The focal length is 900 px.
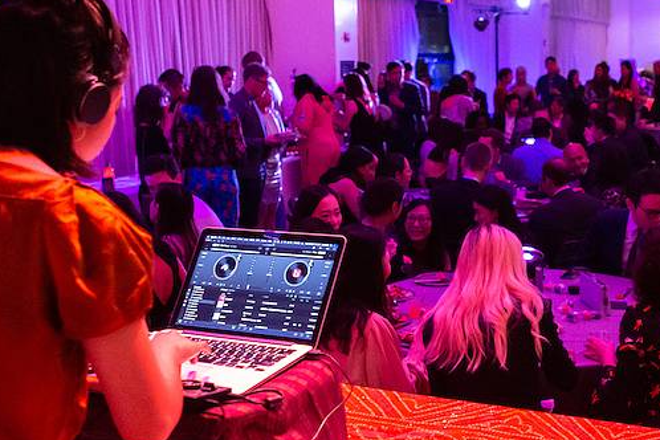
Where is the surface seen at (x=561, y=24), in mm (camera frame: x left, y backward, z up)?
(-4484, -17032, 3810)

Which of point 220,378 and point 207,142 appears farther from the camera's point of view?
point 207,142

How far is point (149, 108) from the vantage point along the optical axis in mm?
6907

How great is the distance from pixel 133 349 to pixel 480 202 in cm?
376

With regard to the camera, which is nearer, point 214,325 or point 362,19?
point 214,325

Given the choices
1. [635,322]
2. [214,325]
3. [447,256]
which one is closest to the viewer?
[214,325]

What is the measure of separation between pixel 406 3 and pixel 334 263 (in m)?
10.7

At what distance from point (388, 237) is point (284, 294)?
2.86 m

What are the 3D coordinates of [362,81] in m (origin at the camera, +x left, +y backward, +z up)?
(-0.32, -8.52, 1.30)

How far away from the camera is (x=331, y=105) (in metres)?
7.95

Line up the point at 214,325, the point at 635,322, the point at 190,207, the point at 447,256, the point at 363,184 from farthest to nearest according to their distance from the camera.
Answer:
the point at 363,184
the point at 447,256
the point at 190,207
the point at 635,322
the point at 214,325

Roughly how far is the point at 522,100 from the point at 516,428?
9.61 m

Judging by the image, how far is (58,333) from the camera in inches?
46.2

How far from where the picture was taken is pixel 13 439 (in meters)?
1.16

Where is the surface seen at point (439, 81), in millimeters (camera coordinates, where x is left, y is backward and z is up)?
(-1708, -13883, 2153)

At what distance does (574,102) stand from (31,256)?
33.3 feet

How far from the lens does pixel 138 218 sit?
5.55m

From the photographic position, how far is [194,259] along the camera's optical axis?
6.43 feet

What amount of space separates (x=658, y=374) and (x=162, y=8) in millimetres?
6887

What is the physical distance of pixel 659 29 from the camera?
20888mm

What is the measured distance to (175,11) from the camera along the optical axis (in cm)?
871

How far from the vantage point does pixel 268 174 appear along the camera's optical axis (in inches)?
291

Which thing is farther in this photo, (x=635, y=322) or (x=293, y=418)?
(x=635, y=322)
